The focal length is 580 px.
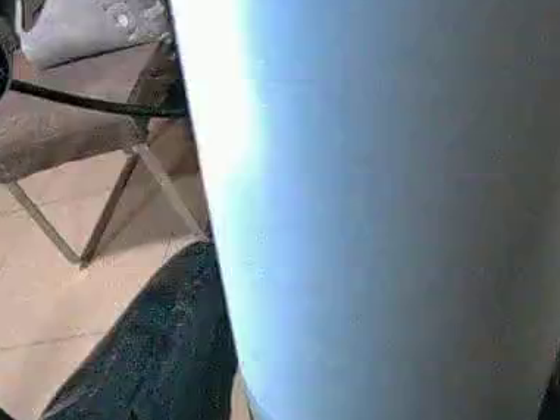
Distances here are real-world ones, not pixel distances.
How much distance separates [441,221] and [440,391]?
21 mm

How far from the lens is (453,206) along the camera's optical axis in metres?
0.05

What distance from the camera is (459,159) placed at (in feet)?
0.15

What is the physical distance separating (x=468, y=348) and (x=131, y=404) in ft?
0.12

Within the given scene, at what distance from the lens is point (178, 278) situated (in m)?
0.09

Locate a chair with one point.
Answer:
[72,132]

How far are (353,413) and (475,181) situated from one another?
0.03 meters

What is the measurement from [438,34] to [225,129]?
21mm

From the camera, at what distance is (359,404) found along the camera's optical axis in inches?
2.39

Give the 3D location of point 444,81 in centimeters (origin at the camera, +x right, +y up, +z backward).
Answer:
(1.2, 1.0, -4.3)

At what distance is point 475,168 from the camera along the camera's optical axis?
4.6cm

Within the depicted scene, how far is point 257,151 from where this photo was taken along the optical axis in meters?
0.05

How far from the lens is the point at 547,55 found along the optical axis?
42 mm

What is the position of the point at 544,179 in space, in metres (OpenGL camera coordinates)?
(0.023, 0.003, -0.047)

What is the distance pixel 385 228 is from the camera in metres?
0.05
